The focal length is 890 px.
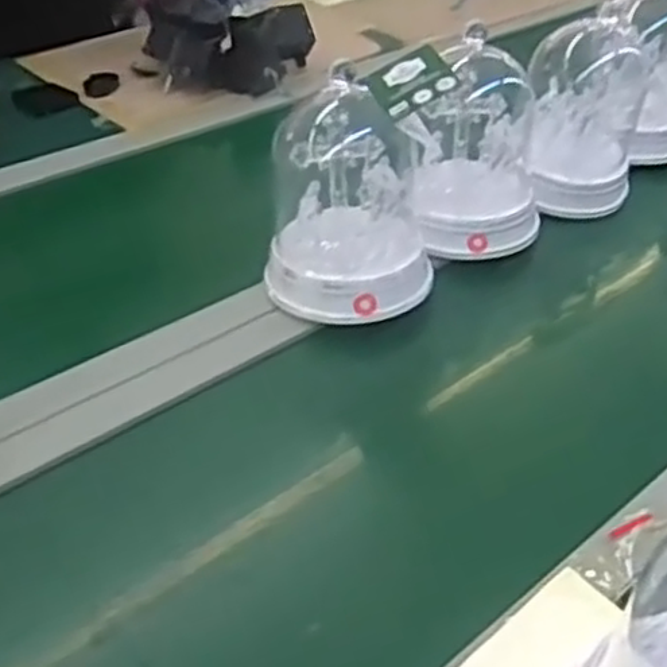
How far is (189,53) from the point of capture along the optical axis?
1127 mm

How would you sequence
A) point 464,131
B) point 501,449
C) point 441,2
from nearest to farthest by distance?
point 464,131 < point 501,449 < point 441,2

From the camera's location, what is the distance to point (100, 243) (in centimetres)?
132.1

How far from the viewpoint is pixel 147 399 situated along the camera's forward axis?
0.76 m

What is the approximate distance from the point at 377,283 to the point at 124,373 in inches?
8.92

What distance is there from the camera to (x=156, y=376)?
2.516 ft

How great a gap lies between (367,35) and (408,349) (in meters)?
0.68

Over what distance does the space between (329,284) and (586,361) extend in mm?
433

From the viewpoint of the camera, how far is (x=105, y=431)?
0.74m

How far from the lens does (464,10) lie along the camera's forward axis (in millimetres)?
1459

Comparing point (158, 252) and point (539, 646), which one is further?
point (158, 252)

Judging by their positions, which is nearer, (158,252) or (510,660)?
(510,660)

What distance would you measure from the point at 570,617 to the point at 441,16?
1103 mm

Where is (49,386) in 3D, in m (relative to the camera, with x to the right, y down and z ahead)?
(-0.225, 0.041, 0.723)

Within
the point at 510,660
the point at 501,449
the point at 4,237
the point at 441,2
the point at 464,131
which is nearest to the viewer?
the point at 510,660

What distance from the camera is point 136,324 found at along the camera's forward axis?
1389 mm

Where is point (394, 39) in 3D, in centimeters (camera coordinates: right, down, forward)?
(9.2, -44.3, 133.2)

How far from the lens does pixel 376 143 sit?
0.79 m

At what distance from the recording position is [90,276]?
134.3cm

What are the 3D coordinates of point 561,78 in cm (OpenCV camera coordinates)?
(23.6, -26.4, 90.6)

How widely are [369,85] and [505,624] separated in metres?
0.43

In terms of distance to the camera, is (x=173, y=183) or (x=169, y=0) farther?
(x=173, y=183)

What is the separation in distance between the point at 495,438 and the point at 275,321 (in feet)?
1.26
